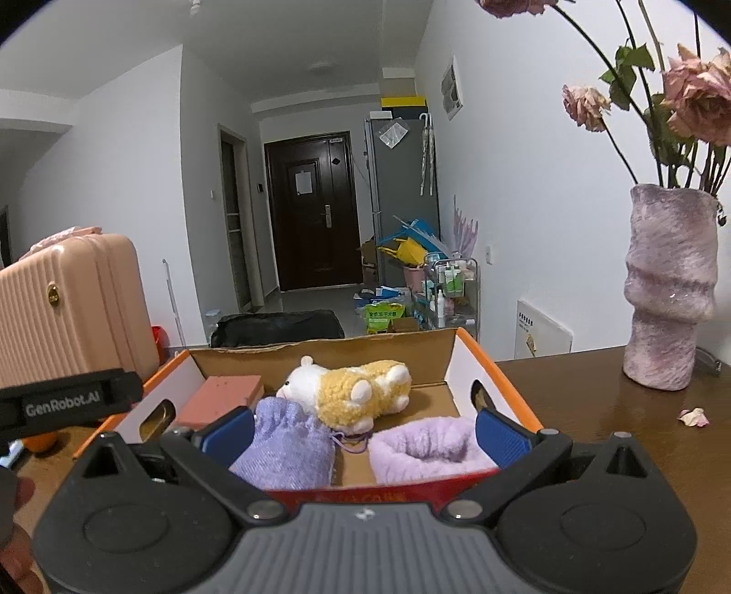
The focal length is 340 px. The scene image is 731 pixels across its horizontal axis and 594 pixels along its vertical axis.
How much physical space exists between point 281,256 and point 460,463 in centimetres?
470.3

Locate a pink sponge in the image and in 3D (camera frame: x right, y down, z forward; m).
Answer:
(224, 395), at (-0.152, 0.071, 0.339)

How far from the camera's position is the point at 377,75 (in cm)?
324.0

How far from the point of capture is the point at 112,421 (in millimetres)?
222

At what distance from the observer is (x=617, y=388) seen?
1.063 ft

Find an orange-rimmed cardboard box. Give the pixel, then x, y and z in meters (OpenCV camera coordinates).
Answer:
[479, 363], at (0.103, 0.031, 0.299)

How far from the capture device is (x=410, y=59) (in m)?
2.551

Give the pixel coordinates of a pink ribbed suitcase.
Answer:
[69,311]

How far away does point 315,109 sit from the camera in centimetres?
385.4

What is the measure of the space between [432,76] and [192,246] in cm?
233.8

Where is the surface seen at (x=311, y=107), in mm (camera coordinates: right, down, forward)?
(-734, -2971, 3803)

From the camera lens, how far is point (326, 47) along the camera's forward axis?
2.440 metres

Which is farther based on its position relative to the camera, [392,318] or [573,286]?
[392,318]

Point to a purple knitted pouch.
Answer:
[286, 448]

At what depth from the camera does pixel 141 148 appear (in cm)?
203.1

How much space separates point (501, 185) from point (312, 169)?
351.1 cm

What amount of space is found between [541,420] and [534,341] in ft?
3.098

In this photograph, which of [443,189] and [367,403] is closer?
[367,403]

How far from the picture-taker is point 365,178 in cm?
424.9

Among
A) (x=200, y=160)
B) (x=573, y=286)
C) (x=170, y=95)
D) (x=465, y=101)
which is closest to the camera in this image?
(x=573, y=286)

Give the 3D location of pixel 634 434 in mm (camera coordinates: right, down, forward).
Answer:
(262, 102, 244)

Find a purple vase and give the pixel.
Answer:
(670, 293)
